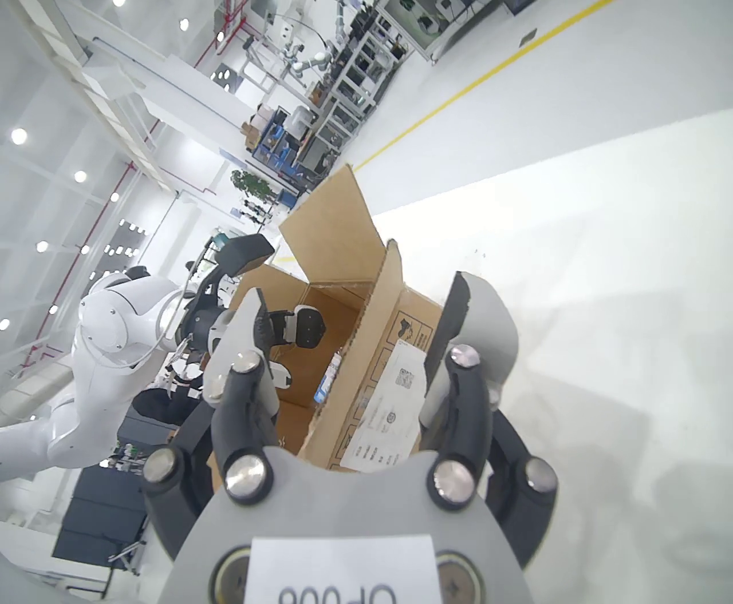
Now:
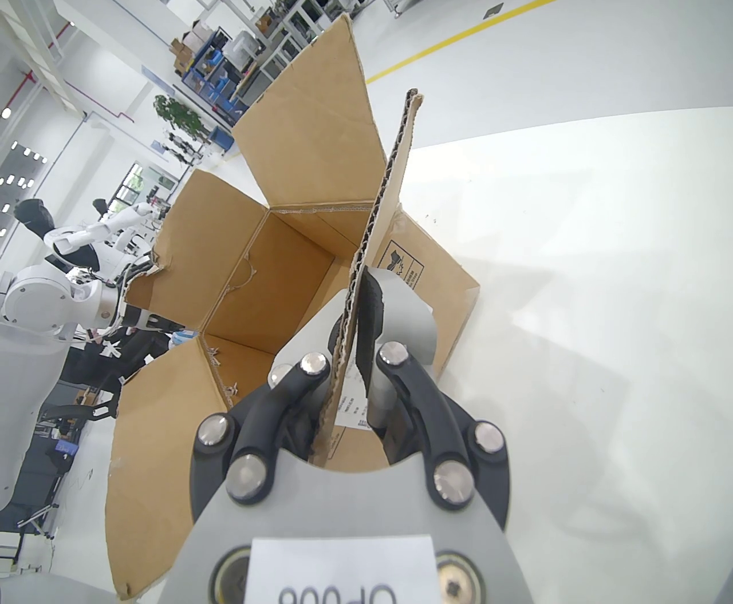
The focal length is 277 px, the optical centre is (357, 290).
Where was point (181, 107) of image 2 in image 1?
[253, 178]
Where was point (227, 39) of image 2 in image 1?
[286, 115]
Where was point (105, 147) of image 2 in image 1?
[194, 218]
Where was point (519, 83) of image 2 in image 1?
[563, 101]
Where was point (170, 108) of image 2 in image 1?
[244, 180]
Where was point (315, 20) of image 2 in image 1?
[359, 84]
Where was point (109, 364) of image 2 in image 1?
[194, 405]
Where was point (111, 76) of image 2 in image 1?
[196, 159]
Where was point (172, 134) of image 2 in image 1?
[246, 200]
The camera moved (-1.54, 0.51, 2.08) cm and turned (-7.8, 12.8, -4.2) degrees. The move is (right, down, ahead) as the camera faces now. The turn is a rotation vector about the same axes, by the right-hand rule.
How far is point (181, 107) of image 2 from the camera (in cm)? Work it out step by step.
Match in image 1: (253, 178)
Lens distortion: too large to triangulate
Depth ≈ 500.2 cm
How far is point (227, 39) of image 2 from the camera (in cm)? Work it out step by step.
Match in image 1: (286, 115)
Lens distortion: too large to triangulate
Depth ≈ 434.7 cm
